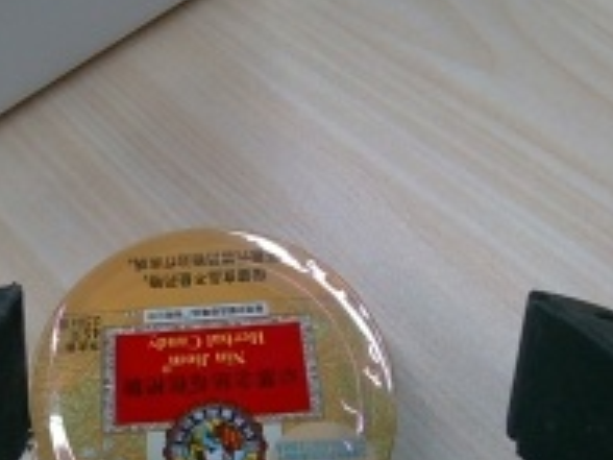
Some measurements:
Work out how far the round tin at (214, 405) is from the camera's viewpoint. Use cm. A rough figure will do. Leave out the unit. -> 13
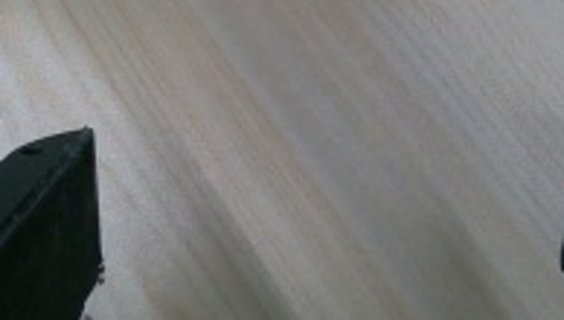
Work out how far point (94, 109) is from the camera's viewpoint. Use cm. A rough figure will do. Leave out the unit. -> 14
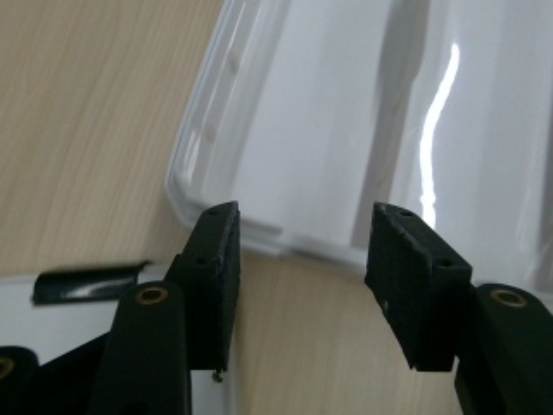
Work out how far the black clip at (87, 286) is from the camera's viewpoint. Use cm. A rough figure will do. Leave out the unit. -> 24
